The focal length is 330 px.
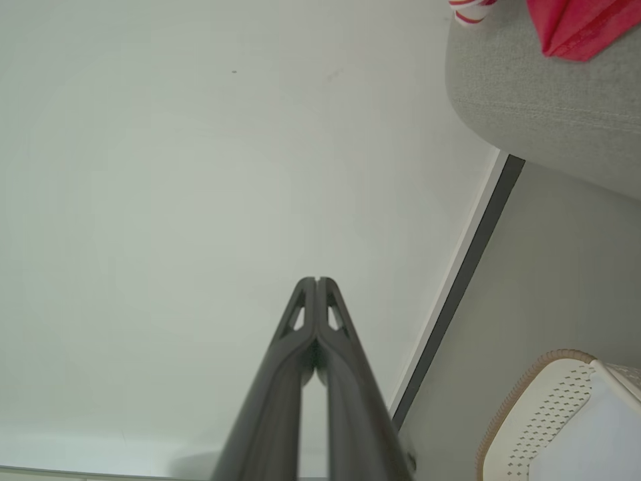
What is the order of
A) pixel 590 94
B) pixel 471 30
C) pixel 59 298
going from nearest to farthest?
pixel 590 94, pixel 471 30, pixel 59 298

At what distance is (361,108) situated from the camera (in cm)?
61.1

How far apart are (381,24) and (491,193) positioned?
38.5cm

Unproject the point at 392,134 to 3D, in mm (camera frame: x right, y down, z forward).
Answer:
(135, -200, 633)

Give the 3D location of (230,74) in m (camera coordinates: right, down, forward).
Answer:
(-0.155, -0.284, 0.575)

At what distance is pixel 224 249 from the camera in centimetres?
70.2

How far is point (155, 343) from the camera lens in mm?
787

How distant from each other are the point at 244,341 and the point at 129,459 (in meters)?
0.619

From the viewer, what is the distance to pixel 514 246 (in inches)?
26.87

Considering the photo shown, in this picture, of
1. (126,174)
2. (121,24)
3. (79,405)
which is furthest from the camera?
(79,405)

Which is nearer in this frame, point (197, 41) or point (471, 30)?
point (471, 30)

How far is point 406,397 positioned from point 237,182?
75.3cm

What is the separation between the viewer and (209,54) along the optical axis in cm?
56.2

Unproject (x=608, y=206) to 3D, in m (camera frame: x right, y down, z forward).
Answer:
(0.448, -0.053, 0.495)

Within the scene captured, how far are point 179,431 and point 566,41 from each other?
1.148m

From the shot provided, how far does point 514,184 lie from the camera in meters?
0.695

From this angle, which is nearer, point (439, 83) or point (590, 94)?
point (590, 94)

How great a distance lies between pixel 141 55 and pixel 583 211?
2.577 feet

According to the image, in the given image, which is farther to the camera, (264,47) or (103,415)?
(103,415)

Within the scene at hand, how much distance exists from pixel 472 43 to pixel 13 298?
988 mm

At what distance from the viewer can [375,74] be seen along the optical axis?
1.940 feet

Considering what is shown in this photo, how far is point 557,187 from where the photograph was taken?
601mm

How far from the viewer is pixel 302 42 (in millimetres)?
564
